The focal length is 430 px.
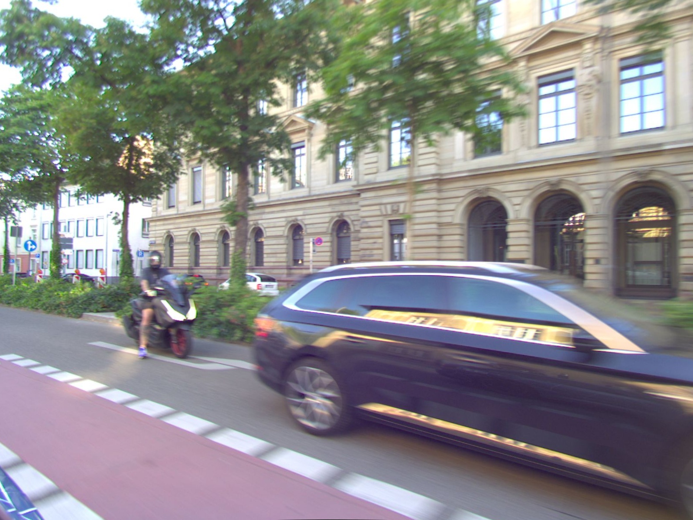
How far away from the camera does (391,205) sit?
20.9 metres

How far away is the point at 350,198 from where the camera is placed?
23.6m

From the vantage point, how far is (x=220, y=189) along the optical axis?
101 feet

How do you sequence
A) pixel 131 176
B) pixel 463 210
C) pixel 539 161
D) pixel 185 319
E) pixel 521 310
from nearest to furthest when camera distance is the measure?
pixel 521 310
pixel 185 319
pixel 131 176
pixel 539 161
pixel 463 210

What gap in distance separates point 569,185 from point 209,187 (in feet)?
77.6

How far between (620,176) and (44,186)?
26315 millimetres

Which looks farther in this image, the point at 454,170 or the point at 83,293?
the point at 454,170

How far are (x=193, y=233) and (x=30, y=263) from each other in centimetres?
3424

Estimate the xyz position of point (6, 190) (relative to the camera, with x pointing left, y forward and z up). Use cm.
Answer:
(1869, 2325, 373)

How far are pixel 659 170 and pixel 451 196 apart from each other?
24.3ft

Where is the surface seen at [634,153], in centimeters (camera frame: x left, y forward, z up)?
(-1003, 1531, 362)

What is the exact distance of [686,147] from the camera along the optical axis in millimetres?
14535

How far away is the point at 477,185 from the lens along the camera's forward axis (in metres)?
18.8

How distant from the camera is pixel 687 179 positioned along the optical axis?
47.9 ft

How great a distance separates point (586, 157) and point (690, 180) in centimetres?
317

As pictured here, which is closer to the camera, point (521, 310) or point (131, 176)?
point (521, 310)

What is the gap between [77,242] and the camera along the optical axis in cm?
4755

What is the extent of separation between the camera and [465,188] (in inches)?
752

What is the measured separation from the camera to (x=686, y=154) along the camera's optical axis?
14.6 m

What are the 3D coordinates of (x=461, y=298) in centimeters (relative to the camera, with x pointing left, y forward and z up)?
(-82, 314, -27)

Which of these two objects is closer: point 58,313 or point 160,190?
point 58,313

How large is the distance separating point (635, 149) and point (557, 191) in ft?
9.38

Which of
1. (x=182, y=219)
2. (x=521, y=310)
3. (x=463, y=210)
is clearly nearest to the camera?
(x=521, y=310)
